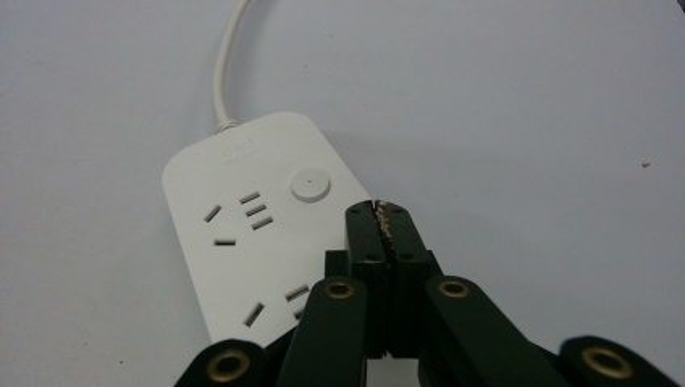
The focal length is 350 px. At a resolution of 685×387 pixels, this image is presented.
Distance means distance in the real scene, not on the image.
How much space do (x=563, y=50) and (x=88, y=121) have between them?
0.944 feet

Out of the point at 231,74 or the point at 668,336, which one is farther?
the point at 231,74

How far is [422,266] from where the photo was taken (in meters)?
0.075

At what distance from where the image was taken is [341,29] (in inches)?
9.44

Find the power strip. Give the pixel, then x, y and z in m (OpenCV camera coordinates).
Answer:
(249,242), at (-0.030, 0.016, 0.115)

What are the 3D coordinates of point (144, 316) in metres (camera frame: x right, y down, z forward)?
(-0.077, 0.049, 0.137)

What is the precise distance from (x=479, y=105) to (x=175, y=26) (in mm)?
217

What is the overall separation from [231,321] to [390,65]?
0.182 meters

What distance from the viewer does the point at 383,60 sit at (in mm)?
219

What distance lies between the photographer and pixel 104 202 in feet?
0.552

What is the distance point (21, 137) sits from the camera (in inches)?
7.71

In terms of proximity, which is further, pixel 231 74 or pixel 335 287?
pixel 231 74

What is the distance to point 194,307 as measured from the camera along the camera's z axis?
138 mm

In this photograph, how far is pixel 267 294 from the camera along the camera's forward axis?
0.276 ft

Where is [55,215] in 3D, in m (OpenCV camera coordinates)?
(-0.136, 0.011, 0.165)

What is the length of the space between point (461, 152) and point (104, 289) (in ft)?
0.562

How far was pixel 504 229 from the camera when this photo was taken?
15.0 cm

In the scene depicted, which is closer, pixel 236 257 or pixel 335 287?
pixel 335 287
